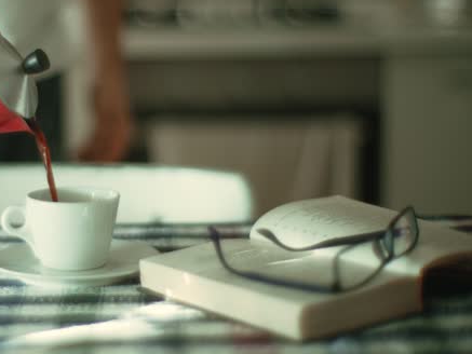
Operator: Give me the range from the camera to the white saucer.
Robot: about 109.0cm
Operator: Would a 20cm slot accommodate the white coffee cup widthwise? (Y/N)
Robot: Y
Operator: Which of the two, the white coffee cup or the chair backrest, is further from the camera?
Robot: the chair backrest
Operator: wondering how long the eyeglasses is
Robot: about 14.9cm
